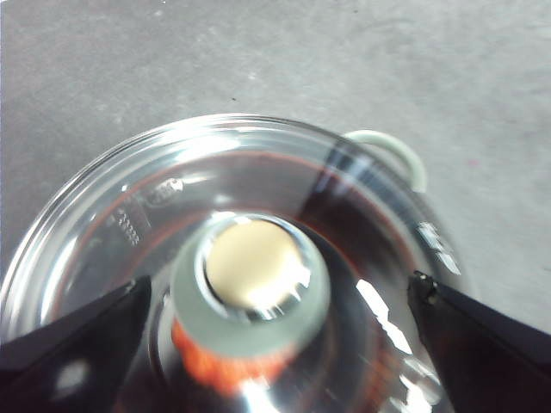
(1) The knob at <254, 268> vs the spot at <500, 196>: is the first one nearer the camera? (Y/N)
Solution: Y
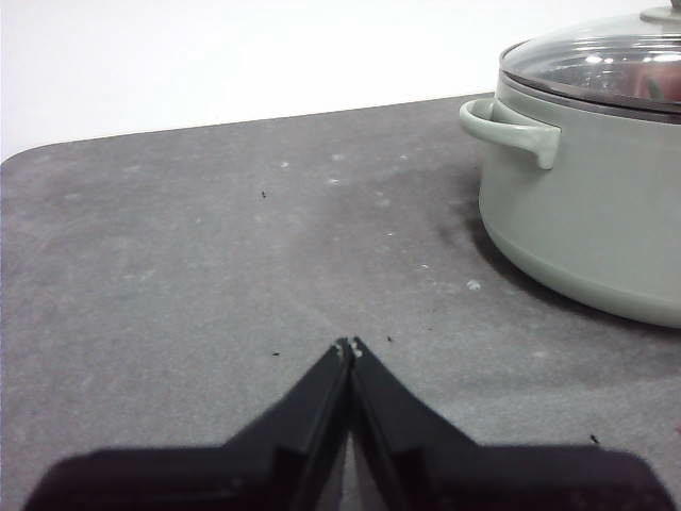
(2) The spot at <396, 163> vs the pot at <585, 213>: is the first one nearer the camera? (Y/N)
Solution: N
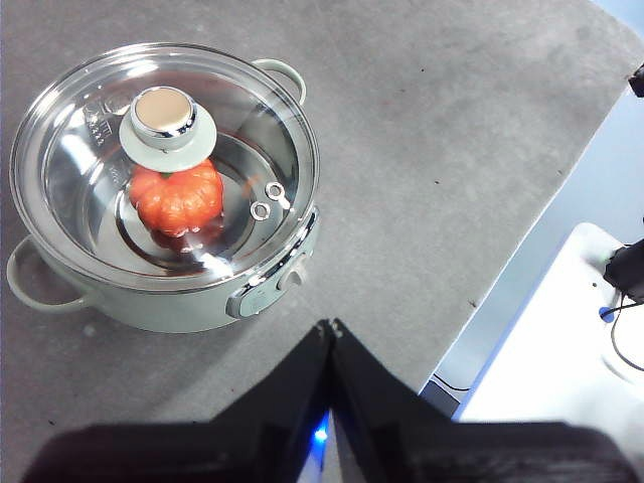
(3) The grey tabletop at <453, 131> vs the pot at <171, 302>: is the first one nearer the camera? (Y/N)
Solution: N
